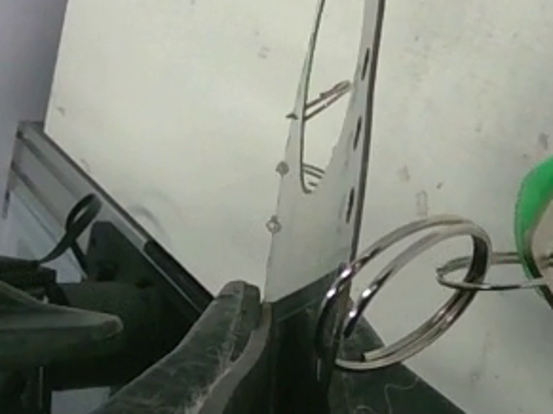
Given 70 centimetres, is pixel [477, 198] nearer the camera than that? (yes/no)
yes

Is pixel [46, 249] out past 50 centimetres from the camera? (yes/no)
yes

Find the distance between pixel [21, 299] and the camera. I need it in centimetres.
21.4 centimetres

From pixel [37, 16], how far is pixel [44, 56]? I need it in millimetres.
35 millimetres

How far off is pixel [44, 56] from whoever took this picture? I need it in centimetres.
71.5 centimetres

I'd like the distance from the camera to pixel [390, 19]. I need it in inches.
14.2 inches

